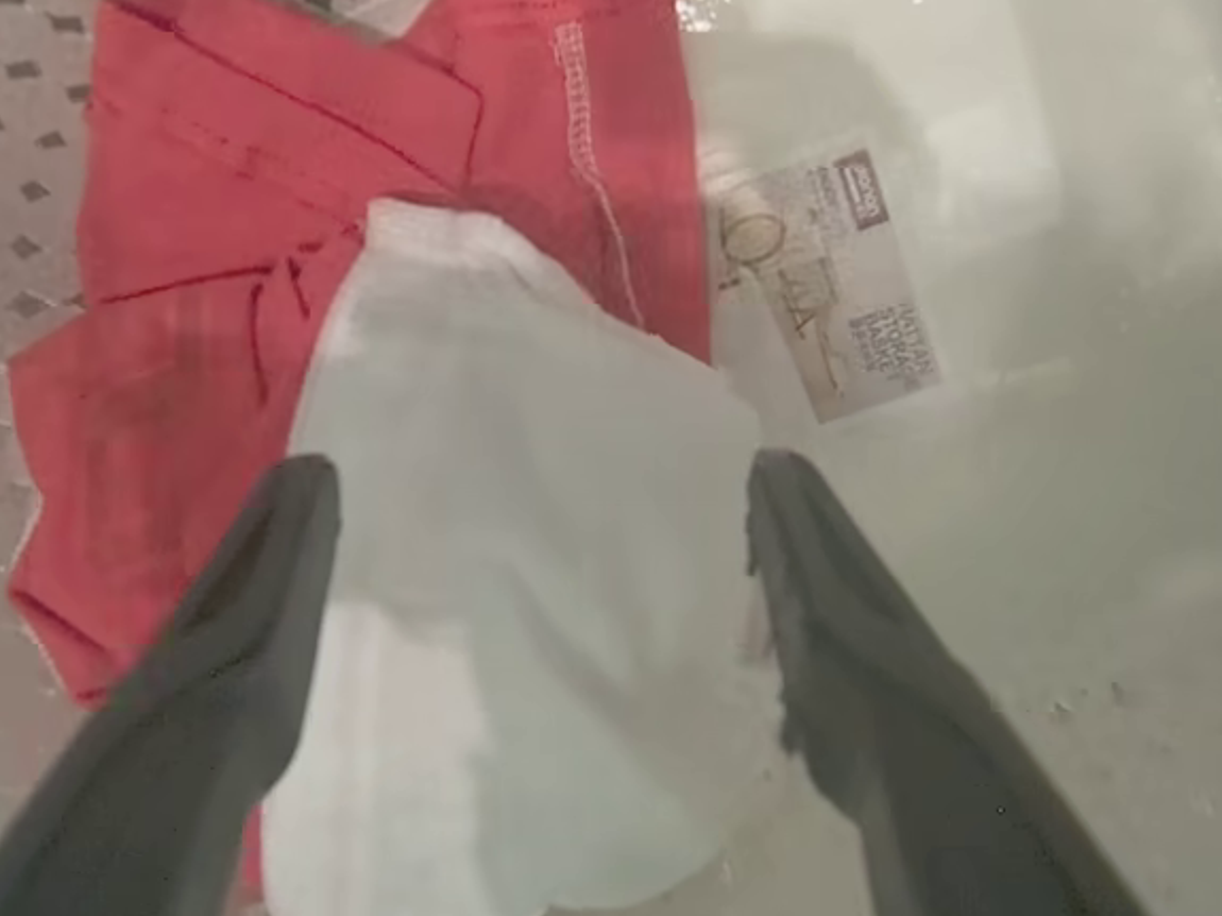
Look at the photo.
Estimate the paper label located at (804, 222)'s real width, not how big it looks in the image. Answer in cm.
Maybe 3.4cm.

